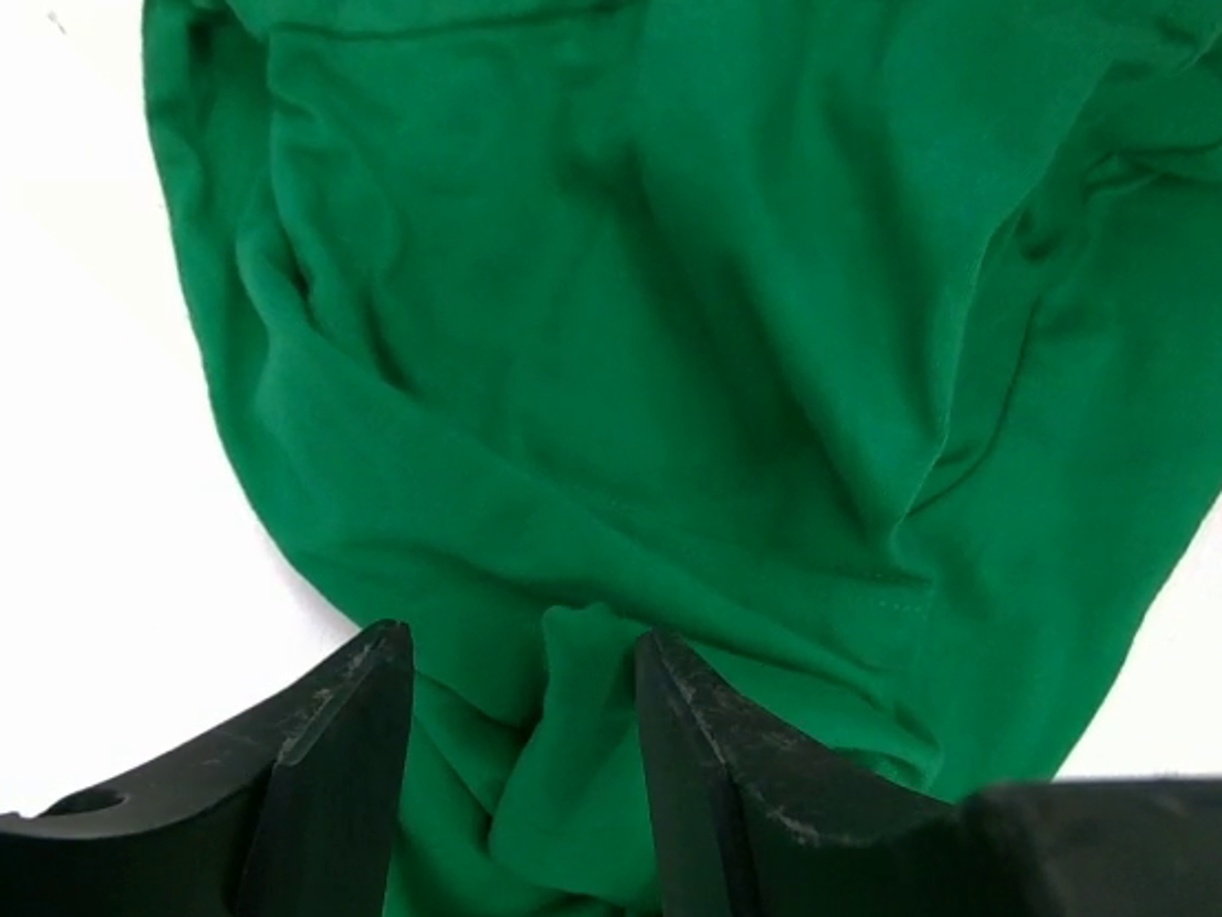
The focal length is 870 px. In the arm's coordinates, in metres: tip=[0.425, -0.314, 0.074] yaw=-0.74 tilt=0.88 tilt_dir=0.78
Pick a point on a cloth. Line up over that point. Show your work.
Cloth: at (809, 336)
Going straight down, the gripper lands at: (522, 625)
Error right in the picture ~ 0.051 m
Error up in the picture ~ 0.052 m
Picture right, in the arm's axes = (cos(yaw), sin(yaw)) = (cos(-0.74), sin(-0.74)) = (0.738, -0.674)
Picture up, in the arm's axes = (-sin(yaw), cos(yaw)) = (0.674, 0.738)
Move = error right * picture right + error up * picture up = 0.051 * (0.738, -0.674) + 0.052 * (0.674, 0.738) = (0.073, 0.004) m
New position = tip + move = (0.425, -0.314) + (0.073, 0.004) = (0.498, -0.310) m
Length of the move = sqrt(0.073**2 + 0.004**2) = 0.073 m
Already lined up (within 0.02 m)? 0.073 >= 0.02, so no
